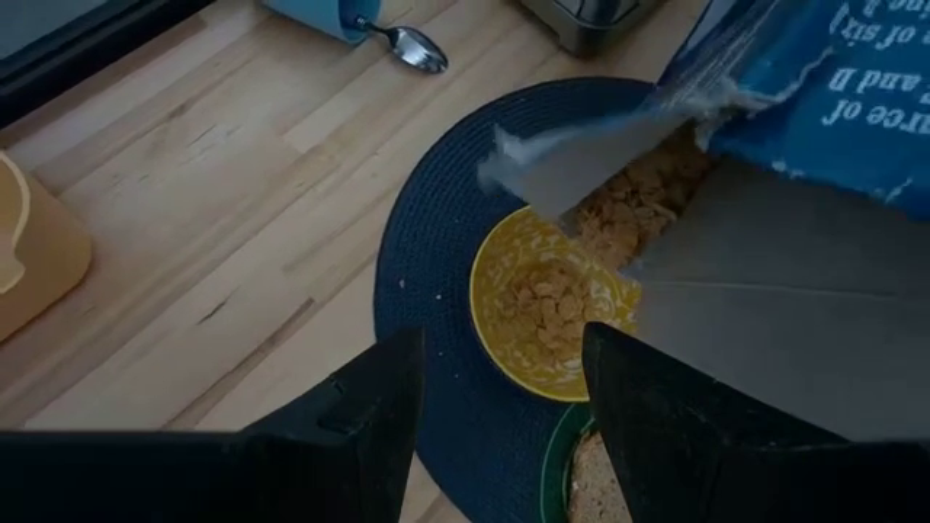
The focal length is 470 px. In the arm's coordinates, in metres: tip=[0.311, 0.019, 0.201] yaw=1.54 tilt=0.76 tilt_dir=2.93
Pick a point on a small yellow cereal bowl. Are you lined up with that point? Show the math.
Small yellow cereal bowl: at (545, 311)
Going straight down, the gripper lands at: (430, 419)
Gap right in the image ≈ 0.072 m
Gap up in the image ≈ 0.067 m
Image right, in the arm's axes = (cos(yaw), sin(yaw)) = (cos(1.54), sin(1.54)) = (0.031, 1.000)
Image up, in the arm's axes = (-sin(yaw), cos(yaw)) = (-1.000, 0.031)
Move = gap right × image right + gap up × image up = 0.072 × (0.031, 1.000) + 0.067 × (-1.000, 0.031) = (-0.065, 0.074) m
Target = tip + move = (0.311, 0.019) + (-0.065, 0.074) = (0.246, 0.093) m
Distance to move = √((-0.065)² + 0.074²) = 0.098 m
Lined up (within 0.02 m)? 0.098 ≥ 0.02, so no
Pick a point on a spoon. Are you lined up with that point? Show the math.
Spoon: at (414, 48)
Going straight down, the gripper lands at: (430, 419)
Gap right in the image ≈ -0.024 m
Gap up in the image ≈ 0.287 m
Image right, in the arm's axes = (cos(yaw), sin(yaw)) = (cos(1.54), sin(1.54)) = (0.031, 1.000)
Image up, in the arm's axes = (-sin(yaw), cos(yaw)) = (-1.000, 0.031)
Move = gap right × image right + gap up × image up = -0.024 × (0.031, 1.000) + 0.287 × (-1.000, 0.031) = (-0.288, -0.015) m
Target = tip + move = (0.311, 0.019) + (-0.288, -0.015) = (0.023, 0.004) m
Distance to move = √((-0.288)² + (-0.015)²) = 0.288 m
Lined up (within 0.02 m)? 0.288 ≥ 0.02, so no
